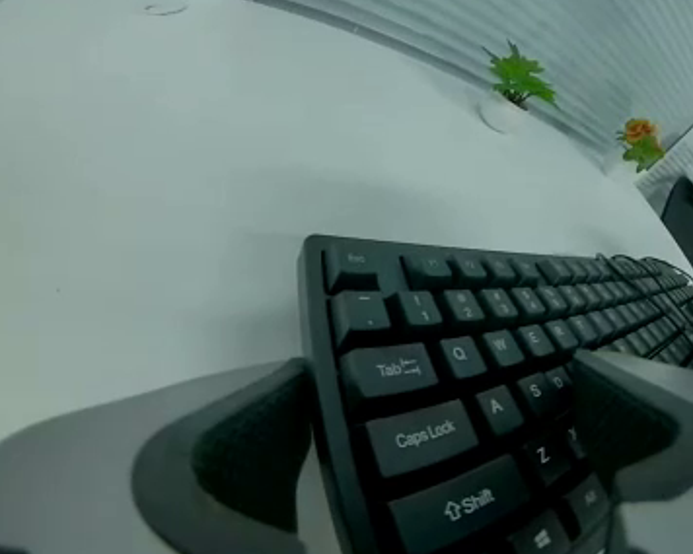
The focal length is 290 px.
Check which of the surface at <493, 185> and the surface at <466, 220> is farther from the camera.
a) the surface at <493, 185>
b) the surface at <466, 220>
a) the surface at <493, 185>
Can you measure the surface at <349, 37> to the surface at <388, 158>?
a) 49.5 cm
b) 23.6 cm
b) 23.6 cm
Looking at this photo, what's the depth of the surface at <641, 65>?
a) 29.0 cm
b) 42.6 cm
a) 29.0 cm
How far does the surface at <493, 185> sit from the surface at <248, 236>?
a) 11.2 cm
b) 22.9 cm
b) 22.9 cm
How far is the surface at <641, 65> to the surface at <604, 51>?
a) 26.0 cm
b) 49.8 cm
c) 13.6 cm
c) 13.6 cm
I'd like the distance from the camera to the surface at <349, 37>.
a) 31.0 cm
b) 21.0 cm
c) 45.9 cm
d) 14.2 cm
a) 31.0 cm
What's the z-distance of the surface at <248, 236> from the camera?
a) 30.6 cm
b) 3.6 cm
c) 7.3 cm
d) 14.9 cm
d) 14.9 cm
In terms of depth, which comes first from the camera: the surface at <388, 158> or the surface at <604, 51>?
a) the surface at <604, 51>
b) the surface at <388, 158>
b) the surface at <388, 158>
